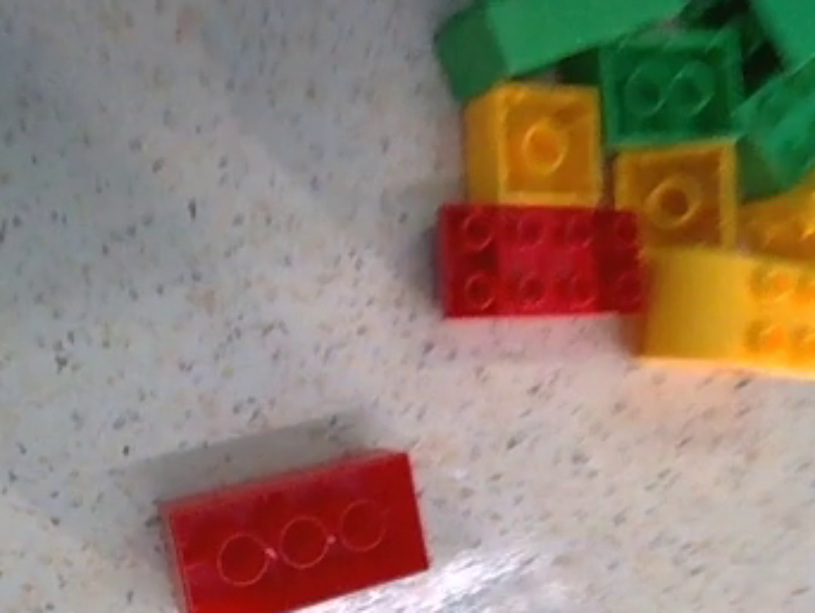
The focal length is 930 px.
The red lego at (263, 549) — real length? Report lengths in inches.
I'd say 2.5 inches.
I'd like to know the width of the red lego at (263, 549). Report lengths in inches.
roughly 1.3 inches
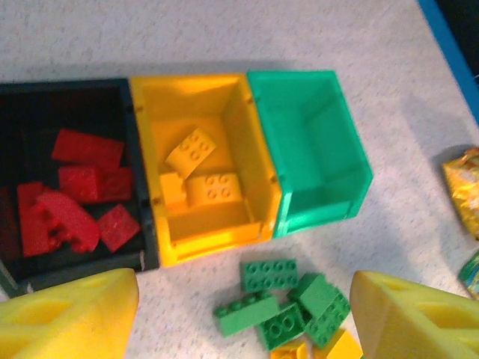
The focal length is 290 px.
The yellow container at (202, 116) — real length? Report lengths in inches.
I'd say 7.0 inches.
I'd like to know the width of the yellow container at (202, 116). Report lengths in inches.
roughly 4.8 inches
